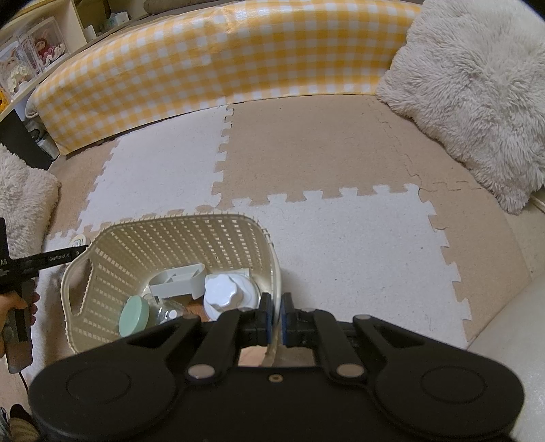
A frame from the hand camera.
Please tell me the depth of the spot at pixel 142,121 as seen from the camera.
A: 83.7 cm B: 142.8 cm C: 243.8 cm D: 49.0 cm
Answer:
D
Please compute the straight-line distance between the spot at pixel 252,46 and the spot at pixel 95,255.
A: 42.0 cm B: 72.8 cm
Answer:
A
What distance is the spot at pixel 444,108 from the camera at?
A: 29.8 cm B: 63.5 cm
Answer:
A
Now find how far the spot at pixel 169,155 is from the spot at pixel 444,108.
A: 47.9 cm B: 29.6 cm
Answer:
A
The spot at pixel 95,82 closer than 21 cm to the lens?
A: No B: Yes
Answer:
A
